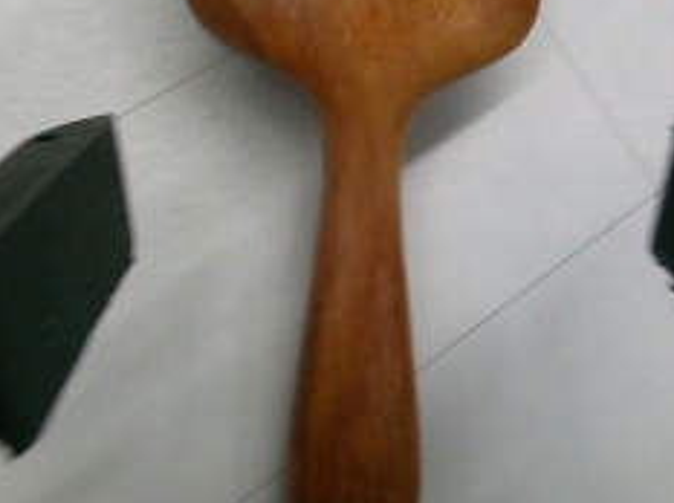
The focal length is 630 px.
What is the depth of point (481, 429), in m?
0.156
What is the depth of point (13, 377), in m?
0.067
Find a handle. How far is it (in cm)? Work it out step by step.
Position in the image: (354, 452)
Edges: (308, 333), (409, 333)
Size in pixels = 409 - 308 = 101 px
Physical size ≈ 2.2 cm
Distance = focal length * physical size / size in pixels = 630 * 2.2 / 101 = 13.7 cm
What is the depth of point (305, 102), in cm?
16.3
